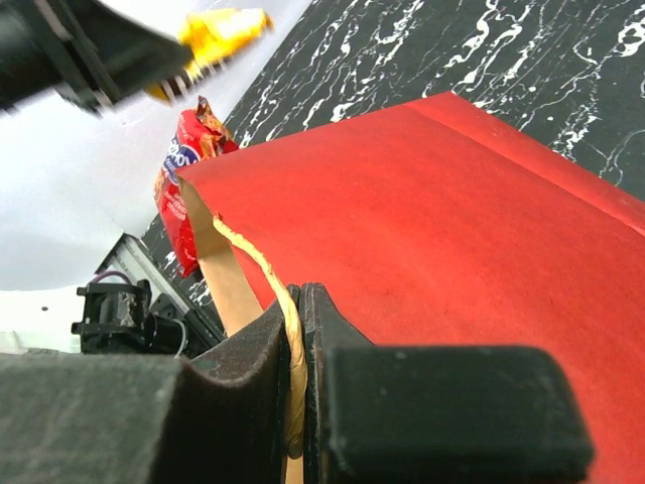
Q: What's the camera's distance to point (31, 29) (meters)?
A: 0.229
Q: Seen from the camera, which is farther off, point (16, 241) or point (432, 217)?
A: point (16, 241)
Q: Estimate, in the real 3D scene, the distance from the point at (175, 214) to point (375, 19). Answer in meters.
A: 0.442
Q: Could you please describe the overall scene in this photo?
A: A dark gripper holds the twisted, cord-like handle of a red paper bag that lies on a black surface with white marbling. Beyond it are a shiny red packet and, at the upper left, another dark gripper near a blurry yellow item. Some black mechanical equipment is visible at the left, against a pale background.
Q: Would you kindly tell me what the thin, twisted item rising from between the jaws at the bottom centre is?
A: A tan, twisted bag handle
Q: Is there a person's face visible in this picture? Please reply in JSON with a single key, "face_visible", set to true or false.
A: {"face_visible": false}
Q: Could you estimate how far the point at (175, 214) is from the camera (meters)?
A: 0.584
